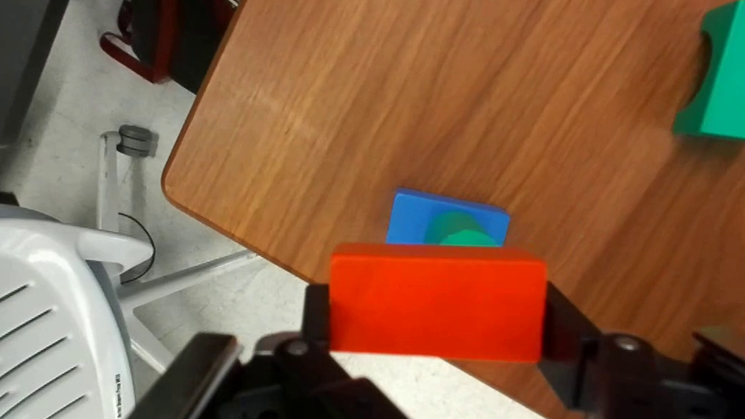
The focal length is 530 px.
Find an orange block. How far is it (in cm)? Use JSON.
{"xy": [429, 300], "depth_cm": 14.7}
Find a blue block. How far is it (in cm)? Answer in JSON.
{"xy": [419, 206], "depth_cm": 26.8}
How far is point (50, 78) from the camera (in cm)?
109.8
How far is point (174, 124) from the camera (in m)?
1.076
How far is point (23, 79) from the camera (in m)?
0.306
